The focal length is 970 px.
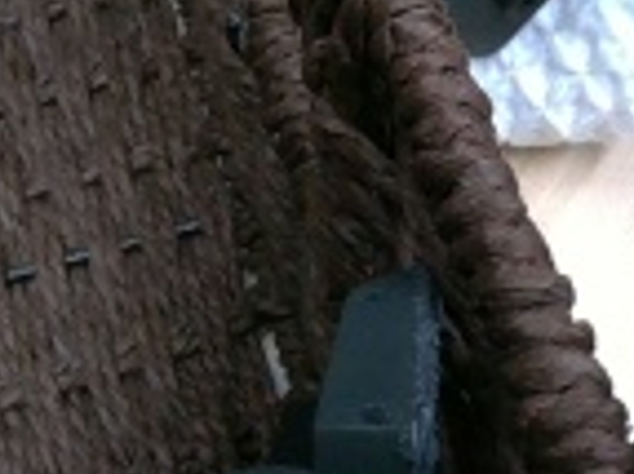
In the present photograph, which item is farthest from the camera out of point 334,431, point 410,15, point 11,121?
point 11,121

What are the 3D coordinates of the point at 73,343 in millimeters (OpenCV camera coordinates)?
(-47, 21, 199)

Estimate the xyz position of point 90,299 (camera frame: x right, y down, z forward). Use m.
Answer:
(-0.045, 0.013, 0.203)

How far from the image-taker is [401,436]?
2.89 inches

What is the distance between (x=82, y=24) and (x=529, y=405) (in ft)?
0.58

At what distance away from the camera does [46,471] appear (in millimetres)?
188

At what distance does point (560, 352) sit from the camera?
0.283 feet

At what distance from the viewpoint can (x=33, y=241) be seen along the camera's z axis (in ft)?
0.69

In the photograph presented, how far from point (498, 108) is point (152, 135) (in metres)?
0.08

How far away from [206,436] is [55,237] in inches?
2.15

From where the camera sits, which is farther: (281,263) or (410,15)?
(281,263)

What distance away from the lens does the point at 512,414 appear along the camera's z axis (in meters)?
0.09

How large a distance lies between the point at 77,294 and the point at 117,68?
0.183ft

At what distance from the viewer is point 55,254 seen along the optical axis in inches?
8.19

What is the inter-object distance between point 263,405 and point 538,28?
10.0cm

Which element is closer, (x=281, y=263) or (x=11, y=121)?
(x=281, y=263)

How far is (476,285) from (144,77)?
150 millimetres

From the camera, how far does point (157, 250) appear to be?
0.21 m

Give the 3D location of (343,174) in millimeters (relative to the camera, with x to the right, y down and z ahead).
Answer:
(4, -9, 142)

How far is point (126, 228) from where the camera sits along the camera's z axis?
0.688 feet

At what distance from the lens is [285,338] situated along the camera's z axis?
7.59 inches

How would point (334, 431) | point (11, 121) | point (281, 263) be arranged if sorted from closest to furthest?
point (334, 431)
point (281, 263)
point (11, 121)
